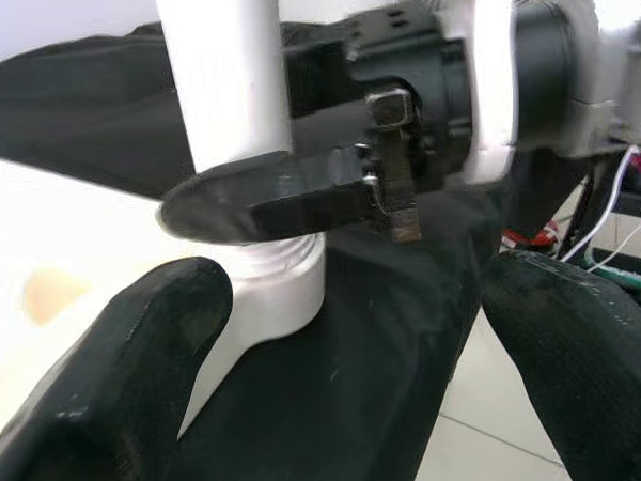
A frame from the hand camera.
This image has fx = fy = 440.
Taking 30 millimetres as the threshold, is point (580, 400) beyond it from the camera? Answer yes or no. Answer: Yes.
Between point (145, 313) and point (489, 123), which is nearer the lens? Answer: point (145, 313)
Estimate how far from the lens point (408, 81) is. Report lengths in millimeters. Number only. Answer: 120
